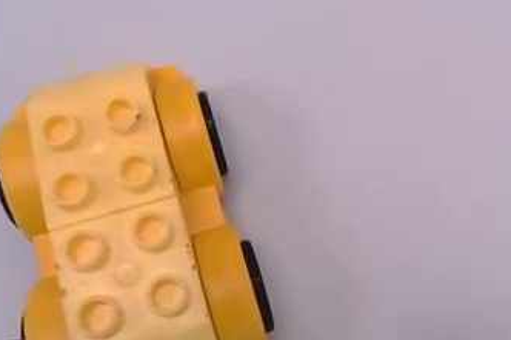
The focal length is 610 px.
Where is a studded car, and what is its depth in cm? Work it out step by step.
Position in the image: (130, 236)
Endpoints: (38, 270), (225, 212)
Span in pixels = √((225 − 38)² + (270 − 212)²) = 196 px
True span ≈ 5.1 cm
Depth = focal length × true span ÷ span in pixels = 610 × 5.1 ÷ 196 = 15.9 cm
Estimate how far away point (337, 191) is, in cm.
19.6
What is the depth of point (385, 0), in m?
0.224
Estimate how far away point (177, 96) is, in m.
0.168
